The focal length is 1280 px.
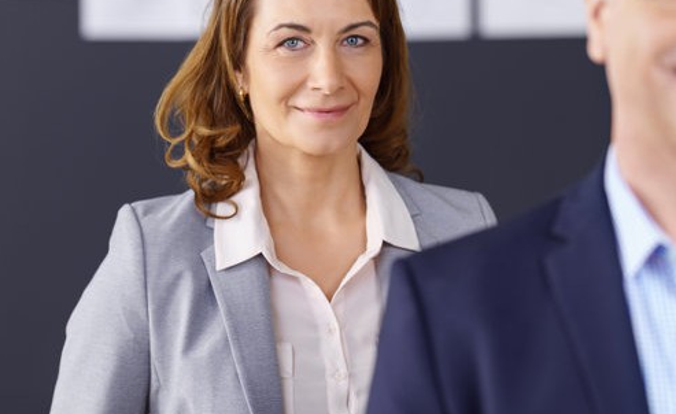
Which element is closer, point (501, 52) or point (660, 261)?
point (660, 261)

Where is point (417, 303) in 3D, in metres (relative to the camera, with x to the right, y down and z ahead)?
(0.07, 0.08, 1.07)

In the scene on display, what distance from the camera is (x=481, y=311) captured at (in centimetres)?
105

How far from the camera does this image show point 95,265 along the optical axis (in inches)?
145

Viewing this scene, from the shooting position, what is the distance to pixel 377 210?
1.96 m

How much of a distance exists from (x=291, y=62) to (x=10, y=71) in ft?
6.36

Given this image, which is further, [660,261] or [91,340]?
[91,340]

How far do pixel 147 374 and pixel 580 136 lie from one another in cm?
214

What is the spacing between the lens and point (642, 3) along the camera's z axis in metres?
0.97

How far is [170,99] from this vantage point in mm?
2094

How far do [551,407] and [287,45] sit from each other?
1.00m

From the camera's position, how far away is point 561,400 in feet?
3.34

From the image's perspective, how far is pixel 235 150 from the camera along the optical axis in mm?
2036

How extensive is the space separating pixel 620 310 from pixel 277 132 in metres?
0.94

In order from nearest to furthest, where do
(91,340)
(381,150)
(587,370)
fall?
1. (587,370)
2. (91,340)
3. (381,150)

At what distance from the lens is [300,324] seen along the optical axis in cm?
187

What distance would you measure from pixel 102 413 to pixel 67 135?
1.97m

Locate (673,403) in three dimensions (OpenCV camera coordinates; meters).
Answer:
(0.28, 0.16, 1.05)

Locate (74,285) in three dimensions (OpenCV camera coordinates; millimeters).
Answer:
(-743, 222, 3690)

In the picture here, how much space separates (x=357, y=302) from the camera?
1.91 meters

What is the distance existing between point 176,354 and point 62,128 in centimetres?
198

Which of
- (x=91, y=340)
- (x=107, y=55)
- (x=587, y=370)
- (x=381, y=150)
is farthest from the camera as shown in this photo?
(x=107, y=55)

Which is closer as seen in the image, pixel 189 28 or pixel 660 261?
pixel 660 261
